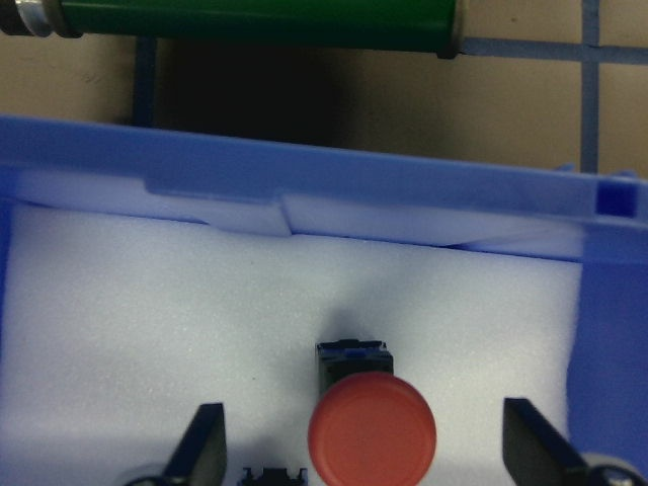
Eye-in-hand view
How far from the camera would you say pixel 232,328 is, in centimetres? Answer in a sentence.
Looking through the camera, pixel 232,328 is about 22.0cm away.
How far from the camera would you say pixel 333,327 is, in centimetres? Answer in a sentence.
Looking through the camera, pixel 333,327 is about 22.2cm away.
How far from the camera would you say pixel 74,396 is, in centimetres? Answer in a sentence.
Looking through the camera, pixel 74,396 is about 21.6cm away.
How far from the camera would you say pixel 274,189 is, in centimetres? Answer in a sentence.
Looking through the camera, pixel 274,189 is about 10.8cm away.
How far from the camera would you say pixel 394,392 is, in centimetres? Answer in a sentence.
Looking through the camera, pixel 394,392 is about 16.3cm away.
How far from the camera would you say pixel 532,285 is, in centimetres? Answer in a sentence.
Looking through the camera, pixel 532,285 is about 22.8cm away.
